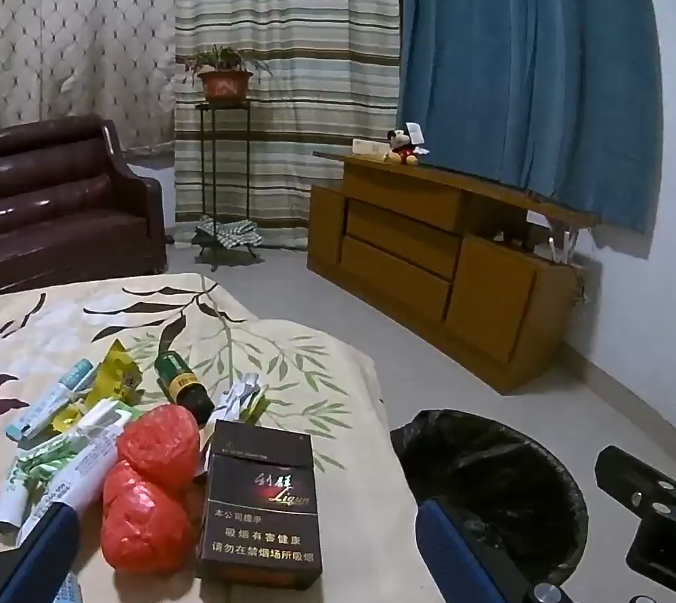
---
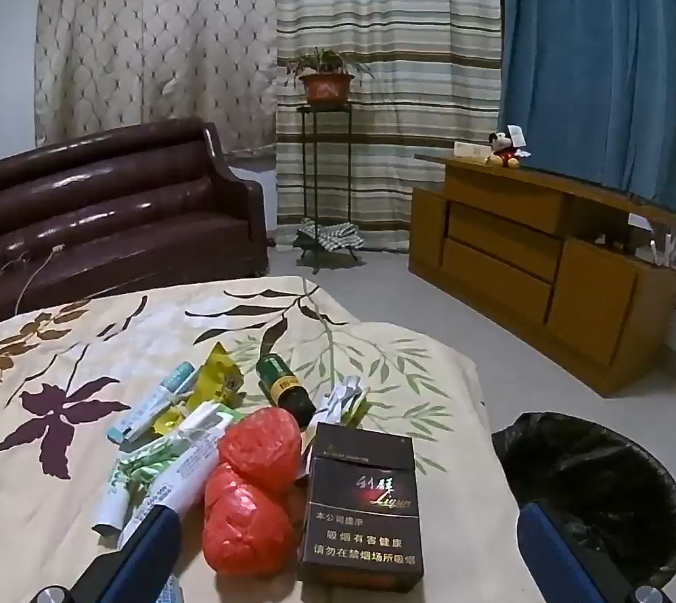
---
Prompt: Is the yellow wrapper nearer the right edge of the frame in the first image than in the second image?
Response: No

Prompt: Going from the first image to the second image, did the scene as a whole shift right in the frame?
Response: Yes

